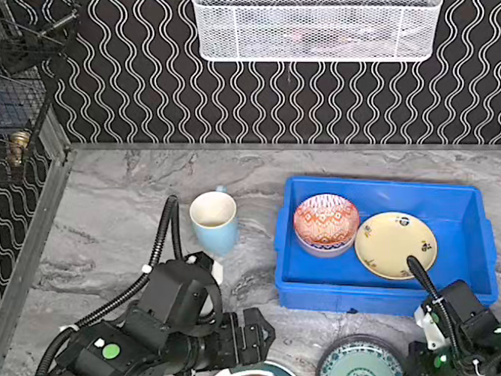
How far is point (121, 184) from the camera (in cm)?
116.5
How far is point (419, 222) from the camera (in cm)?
106.7
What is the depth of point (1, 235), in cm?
103.7
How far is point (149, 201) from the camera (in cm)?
113.2
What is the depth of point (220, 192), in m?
1.015
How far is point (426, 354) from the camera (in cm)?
80.3
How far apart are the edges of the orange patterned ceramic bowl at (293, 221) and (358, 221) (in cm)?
11.8
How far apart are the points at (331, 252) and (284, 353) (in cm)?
19.3
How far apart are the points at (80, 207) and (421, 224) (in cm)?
67.8
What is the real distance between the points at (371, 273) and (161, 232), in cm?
50.6
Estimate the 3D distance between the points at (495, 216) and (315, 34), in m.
0.502
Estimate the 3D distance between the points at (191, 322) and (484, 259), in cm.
54.7
